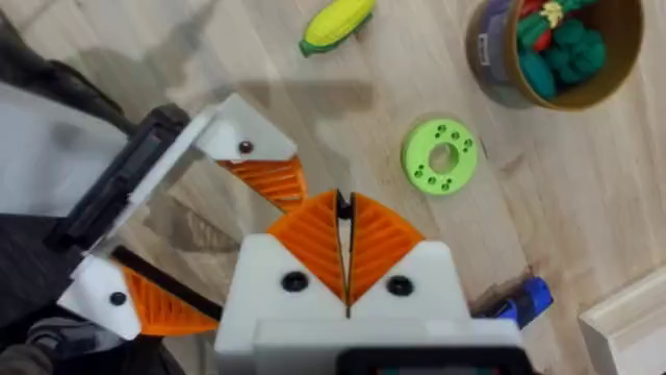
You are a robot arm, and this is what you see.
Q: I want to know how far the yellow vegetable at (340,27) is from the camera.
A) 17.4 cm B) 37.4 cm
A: B)
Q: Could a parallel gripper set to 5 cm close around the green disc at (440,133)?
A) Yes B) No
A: B)
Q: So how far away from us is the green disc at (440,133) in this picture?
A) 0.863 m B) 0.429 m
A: B)
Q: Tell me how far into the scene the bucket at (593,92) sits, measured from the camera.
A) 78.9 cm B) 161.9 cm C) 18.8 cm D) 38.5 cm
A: D)
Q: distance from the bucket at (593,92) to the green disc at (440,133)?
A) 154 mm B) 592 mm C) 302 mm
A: A)
